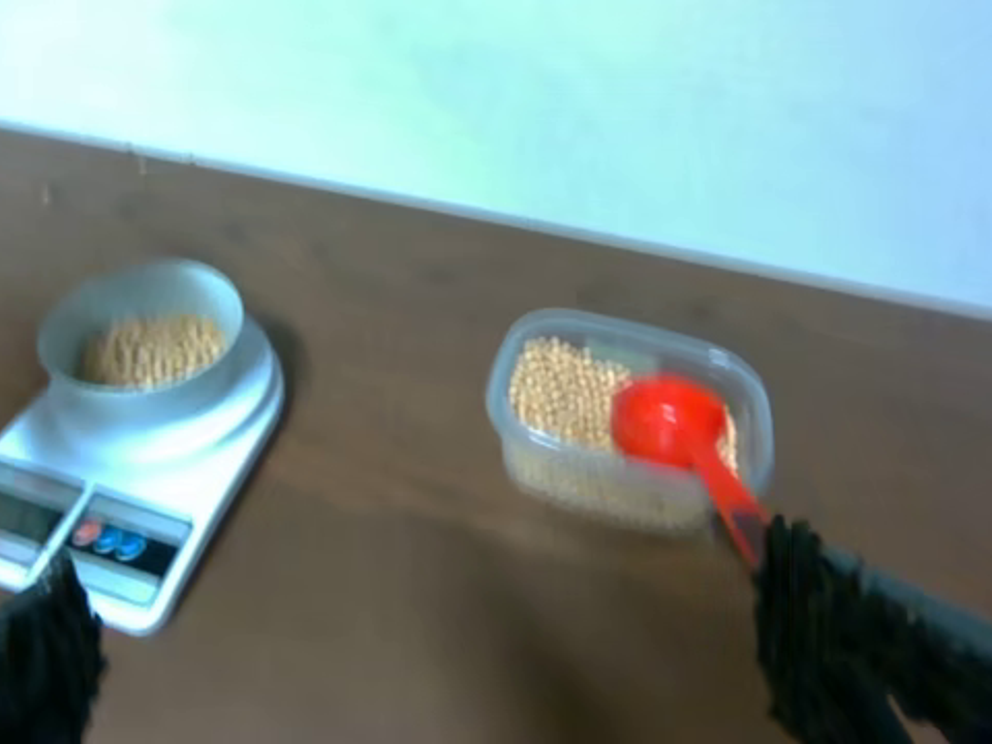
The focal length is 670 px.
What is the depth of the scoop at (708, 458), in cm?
38.5
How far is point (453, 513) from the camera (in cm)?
41.2
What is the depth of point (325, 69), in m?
0.597
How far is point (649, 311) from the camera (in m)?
0.557
